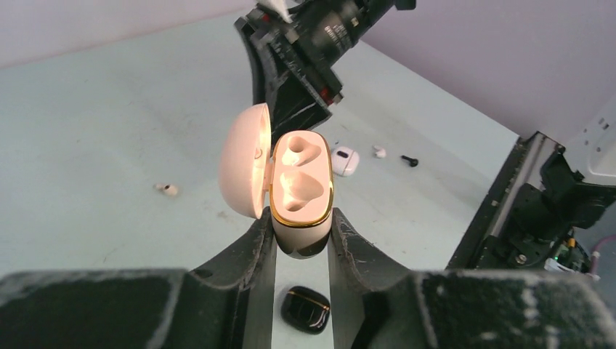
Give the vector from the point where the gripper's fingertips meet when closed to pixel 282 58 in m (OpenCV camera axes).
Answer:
(-0.019, -0.109, 0.094)

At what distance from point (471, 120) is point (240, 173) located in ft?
2.329

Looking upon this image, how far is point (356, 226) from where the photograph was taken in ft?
1.461

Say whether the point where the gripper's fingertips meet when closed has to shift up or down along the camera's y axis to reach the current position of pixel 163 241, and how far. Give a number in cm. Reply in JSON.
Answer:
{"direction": "down", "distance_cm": 6.2}

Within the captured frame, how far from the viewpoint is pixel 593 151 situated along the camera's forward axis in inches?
14.42

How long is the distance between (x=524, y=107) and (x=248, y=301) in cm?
83.2

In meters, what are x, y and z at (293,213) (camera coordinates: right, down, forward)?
(-0.005, 0.013, 0.104)

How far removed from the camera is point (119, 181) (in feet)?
1.343

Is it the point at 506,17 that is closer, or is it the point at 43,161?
the point at 43,161

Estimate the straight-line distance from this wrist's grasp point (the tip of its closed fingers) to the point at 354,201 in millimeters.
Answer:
332

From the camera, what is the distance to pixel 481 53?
70.1cm

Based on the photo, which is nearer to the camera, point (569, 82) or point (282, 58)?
point (282, 58)

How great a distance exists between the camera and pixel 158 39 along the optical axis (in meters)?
0.631

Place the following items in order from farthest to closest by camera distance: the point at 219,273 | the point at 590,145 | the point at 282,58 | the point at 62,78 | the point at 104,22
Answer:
the point at 104,22 > the point at 62,78 > the point at 590,145 > the point at 282,58 > the point at 219,273

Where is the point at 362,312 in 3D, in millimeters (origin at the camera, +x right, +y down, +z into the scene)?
(9, 23, 51)

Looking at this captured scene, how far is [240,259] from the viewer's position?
0.084 metres

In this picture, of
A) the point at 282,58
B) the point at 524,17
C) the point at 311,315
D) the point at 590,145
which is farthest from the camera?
the point at 524,17

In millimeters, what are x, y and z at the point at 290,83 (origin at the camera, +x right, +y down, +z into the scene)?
(-17, -77, 264)

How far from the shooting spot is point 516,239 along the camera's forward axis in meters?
0.472

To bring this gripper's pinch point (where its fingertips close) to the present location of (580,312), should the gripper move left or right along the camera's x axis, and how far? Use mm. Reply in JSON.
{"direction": "right", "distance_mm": 30}

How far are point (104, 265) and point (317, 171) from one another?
337 mm

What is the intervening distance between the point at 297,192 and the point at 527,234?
50.9 centimetres

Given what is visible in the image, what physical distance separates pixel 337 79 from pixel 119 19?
54.6cm

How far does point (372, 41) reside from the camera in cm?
85.4

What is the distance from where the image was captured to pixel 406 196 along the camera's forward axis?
501 millimetres

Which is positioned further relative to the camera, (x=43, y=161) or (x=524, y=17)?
(x=524, y=17)
